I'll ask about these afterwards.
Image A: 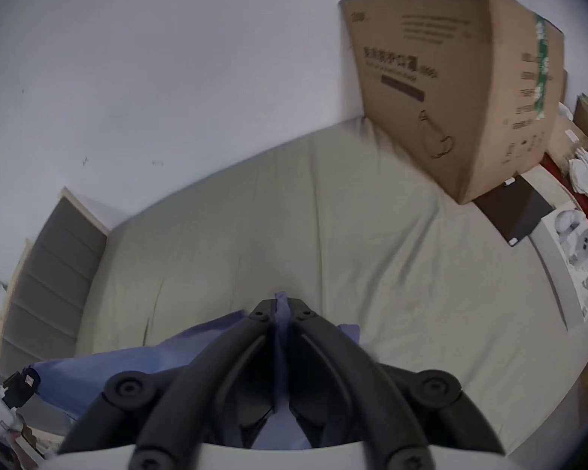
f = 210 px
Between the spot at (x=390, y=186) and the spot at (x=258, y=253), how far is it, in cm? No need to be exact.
About 41 cm.

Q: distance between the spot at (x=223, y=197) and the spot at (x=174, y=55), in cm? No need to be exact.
About 56 cm.

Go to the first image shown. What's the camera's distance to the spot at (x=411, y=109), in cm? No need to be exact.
About 49 cm.

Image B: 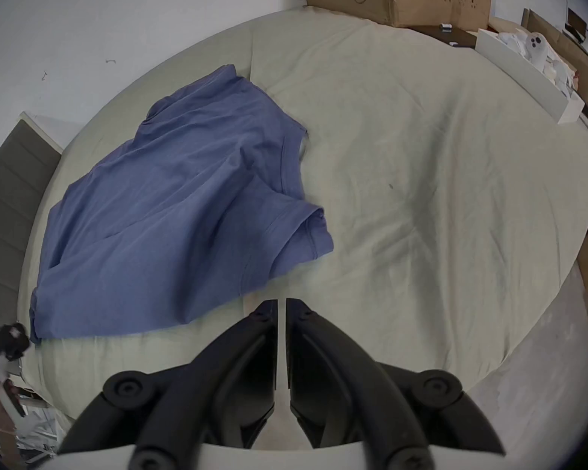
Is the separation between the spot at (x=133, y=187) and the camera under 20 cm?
No.

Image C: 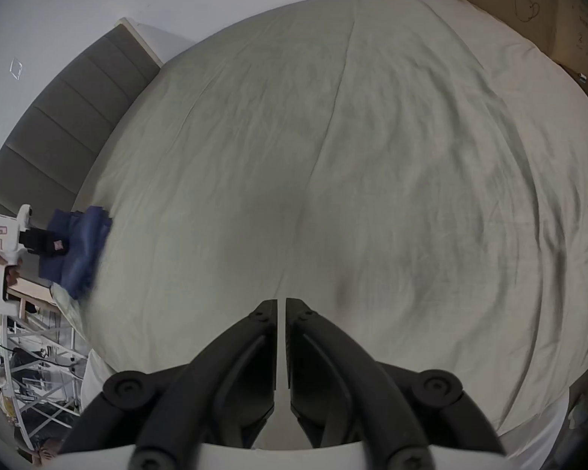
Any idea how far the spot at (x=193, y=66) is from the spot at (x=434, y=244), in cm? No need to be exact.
About 71 cm.

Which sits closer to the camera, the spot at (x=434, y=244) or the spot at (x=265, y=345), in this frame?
The spot at (x=265, y=345).

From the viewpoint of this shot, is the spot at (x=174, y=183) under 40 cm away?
Yes.

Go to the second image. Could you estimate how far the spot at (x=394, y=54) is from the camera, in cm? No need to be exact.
About 26 cm.

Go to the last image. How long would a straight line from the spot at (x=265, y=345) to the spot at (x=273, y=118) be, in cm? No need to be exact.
About 24 cm.

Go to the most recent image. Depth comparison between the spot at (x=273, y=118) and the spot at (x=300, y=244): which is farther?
The spot at (x=273, y=118).

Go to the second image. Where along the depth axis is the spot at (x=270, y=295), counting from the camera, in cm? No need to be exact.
About 16 cm.

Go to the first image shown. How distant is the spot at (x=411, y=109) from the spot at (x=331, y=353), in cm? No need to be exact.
About 67 cm.

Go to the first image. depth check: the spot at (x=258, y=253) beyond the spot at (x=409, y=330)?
Yes.

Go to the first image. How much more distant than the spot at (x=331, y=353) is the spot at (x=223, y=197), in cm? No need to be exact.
About 68 cm.

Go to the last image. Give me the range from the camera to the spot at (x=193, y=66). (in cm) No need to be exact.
About 45 cm.

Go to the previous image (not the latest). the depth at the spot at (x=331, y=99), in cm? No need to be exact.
About 23 cm.

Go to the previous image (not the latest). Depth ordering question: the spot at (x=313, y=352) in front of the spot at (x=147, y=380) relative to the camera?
No.

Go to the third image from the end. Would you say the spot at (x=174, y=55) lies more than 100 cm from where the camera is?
No.

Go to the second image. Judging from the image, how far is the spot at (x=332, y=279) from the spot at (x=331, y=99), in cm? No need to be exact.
About 22 cm.

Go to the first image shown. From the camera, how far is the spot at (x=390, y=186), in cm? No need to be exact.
About 55 cm.

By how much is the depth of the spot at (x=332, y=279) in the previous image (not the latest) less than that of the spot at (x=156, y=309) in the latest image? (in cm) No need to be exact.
4 cm.

